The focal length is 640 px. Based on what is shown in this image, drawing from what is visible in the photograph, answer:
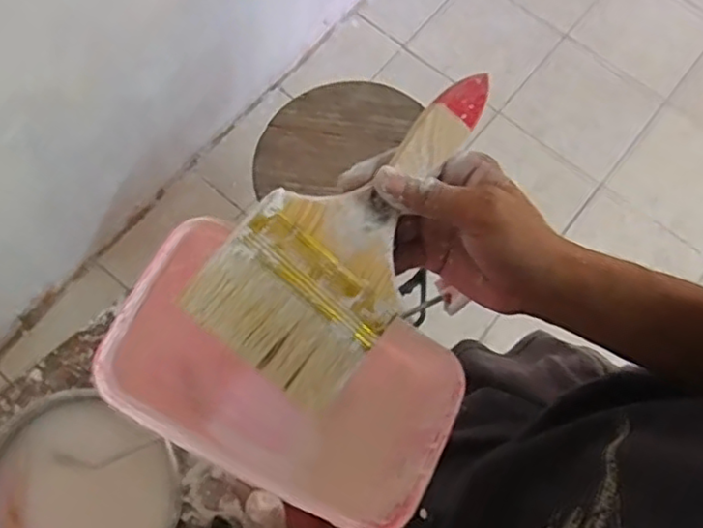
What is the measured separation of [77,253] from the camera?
1364mm

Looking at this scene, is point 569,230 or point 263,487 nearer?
point 263,487

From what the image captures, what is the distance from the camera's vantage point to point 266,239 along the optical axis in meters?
0.33

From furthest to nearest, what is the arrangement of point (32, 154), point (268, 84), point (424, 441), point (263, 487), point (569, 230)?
point (268, 84), point (569, 230), point (32, 154), point (424, 441), point (263, 487)

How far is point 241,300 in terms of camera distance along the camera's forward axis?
32.1 cm

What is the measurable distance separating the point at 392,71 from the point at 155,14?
60.7cm

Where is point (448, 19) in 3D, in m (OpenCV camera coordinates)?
(0.244, -0.619, 1.593)

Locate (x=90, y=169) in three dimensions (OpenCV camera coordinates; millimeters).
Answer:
(-496, -180, 1218)

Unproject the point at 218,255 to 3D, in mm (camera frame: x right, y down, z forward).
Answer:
(-67, -5, 326)

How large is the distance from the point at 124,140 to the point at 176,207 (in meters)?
0.24

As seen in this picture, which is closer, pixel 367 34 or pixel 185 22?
pixel 185 22

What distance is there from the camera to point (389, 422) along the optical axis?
0.46 metres

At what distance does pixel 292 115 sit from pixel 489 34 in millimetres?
755

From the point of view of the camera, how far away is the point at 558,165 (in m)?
1.44

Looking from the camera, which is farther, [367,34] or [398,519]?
[367,34]

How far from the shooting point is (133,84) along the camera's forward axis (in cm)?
117.6

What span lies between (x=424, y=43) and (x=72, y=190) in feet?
2.95

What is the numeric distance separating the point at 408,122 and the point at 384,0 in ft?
2.35

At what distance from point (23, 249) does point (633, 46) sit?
146.8cm

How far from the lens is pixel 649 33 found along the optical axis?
1582 millimetres

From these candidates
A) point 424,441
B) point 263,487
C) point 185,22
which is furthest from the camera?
point 185,22

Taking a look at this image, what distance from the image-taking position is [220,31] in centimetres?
132.2

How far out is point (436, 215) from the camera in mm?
333
